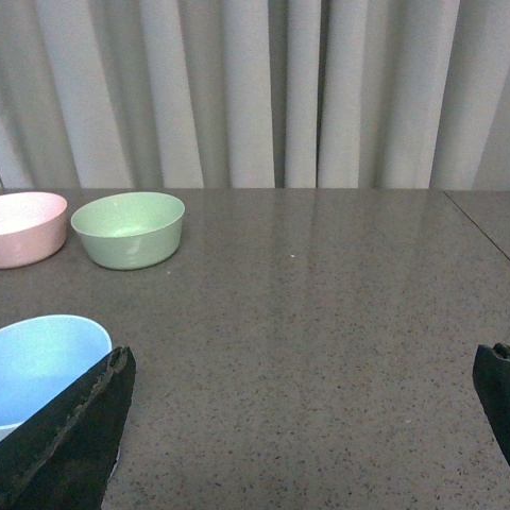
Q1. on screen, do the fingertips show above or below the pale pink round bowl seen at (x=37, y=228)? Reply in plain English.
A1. The fingertips appear below the pale pink round bowl seen at (x=37, y=228) in the photo.

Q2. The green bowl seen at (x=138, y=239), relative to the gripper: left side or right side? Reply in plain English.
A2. From what I can see, left.

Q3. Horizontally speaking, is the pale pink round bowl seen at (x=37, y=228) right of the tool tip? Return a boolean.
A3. False

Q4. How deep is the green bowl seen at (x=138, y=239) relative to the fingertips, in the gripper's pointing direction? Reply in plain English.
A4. 28.9 cm or so.

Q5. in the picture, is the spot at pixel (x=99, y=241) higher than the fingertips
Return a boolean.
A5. True.

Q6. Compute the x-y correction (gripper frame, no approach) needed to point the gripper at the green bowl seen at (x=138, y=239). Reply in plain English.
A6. The in-plane displacement from the gripper axis to the green bowl seen at (x=138, y=239) amounts to 12.5 cm left and 11.9 cm down.

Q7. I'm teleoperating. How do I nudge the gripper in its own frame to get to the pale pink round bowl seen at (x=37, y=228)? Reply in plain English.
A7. It's 23.5 cm left, 11.8 cm down and 31.2 cm forward in the gripper's frame.

